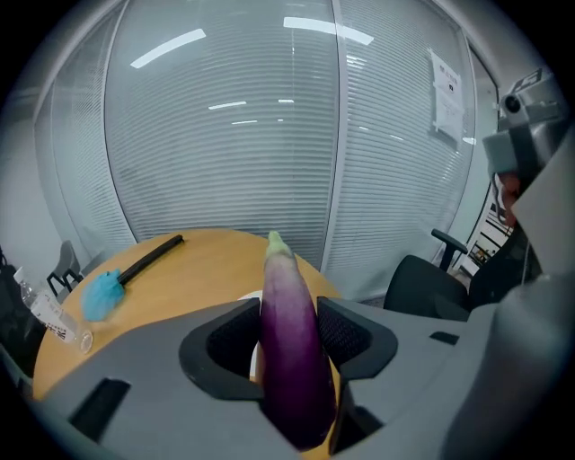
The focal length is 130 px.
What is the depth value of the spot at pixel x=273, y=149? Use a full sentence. The spot at pixel x=273, y=149 sits 43.8 cm from the camera.
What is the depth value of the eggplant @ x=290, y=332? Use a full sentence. The eggplant @ x=290, y=332 sits 7.6 cm from the camera.
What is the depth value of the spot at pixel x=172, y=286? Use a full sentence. The spot at pixel x=172, y=286 sits 26.6 cm from the camera.
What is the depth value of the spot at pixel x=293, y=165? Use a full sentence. The spot at pixel x=293, y=165 sits 47.3 cm from the camera.
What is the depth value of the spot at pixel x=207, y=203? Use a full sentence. The spot at pixel x=207, y=203 sits 51.1 cm from the camera.
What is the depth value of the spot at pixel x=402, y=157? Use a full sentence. The spot at pixel x=402, y=157 sits 45.8 cm from the camera.
